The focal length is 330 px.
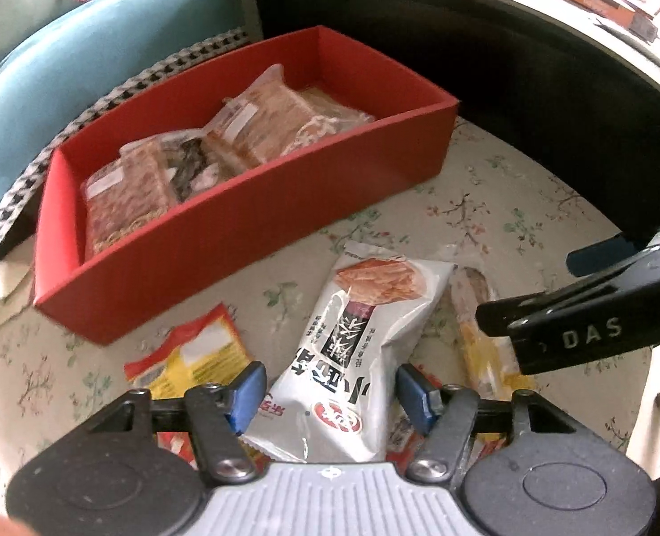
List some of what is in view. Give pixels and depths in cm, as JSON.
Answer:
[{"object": "white snack bag", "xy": [355, 339], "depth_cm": 14.4}]

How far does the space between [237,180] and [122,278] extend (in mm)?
82

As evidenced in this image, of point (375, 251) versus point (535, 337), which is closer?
point (535, 337)

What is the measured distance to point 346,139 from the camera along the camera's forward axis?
16.9 centimetres

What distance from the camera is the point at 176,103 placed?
259mm

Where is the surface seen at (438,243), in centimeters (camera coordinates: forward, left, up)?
(21.9, -7.4, 1.7)

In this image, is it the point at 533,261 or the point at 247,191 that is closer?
the point at 247,191

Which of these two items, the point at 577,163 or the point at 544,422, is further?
the point at 577,163

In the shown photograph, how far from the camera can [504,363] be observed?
0.170 m

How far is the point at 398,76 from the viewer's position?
0.219 meters

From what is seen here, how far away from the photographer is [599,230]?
0.753ft

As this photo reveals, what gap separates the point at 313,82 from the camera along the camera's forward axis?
31.4 cm

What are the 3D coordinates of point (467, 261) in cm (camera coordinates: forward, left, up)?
(21.2, -9.3, 0.5)

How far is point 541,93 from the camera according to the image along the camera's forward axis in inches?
8.07

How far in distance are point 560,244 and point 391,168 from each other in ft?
0.497

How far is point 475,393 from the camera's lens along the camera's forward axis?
3.72 inches

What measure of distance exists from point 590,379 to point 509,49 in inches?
10.04

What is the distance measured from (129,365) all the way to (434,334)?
0.186 meters
